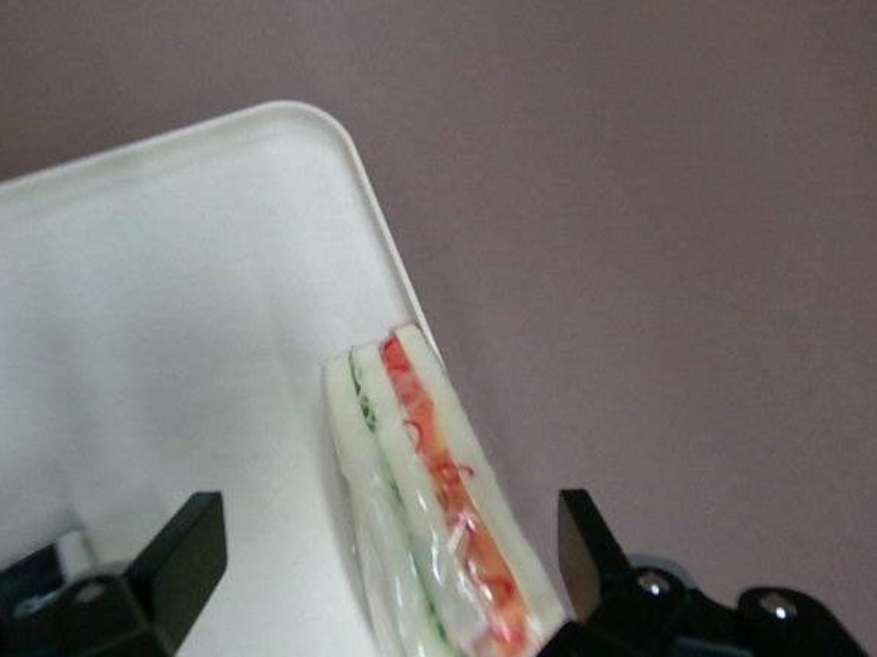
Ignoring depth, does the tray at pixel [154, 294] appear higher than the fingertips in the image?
Yes.
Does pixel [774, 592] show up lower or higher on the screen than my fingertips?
In the picture, pixel [774, 592] appears lower than the fingertips.
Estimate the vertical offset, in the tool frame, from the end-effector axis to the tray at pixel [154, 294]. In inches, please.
It's 1.6 inches up in the gripper's frame.
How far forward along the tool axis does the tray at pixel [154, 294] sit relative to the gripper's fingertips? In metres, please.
About 0.117 metres, forward only.
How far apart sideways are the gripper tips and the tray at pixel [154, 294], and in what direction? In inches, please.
Looks like 4.7 inches left.
